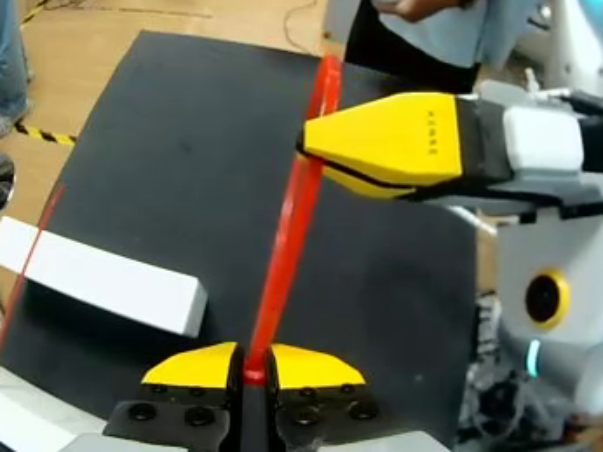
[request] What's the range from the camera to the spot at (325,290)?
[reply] The depth is 507 mm.
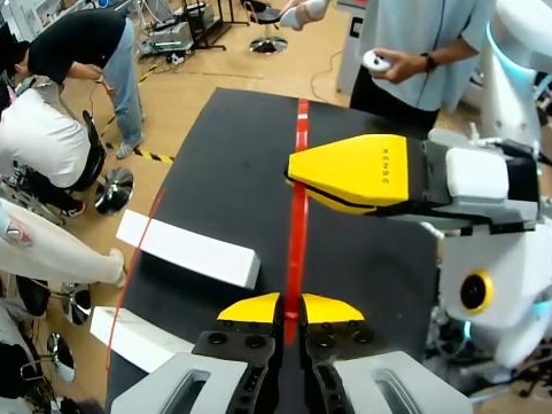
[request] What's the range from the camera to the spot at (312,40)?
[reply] The depth is 2059 mm.
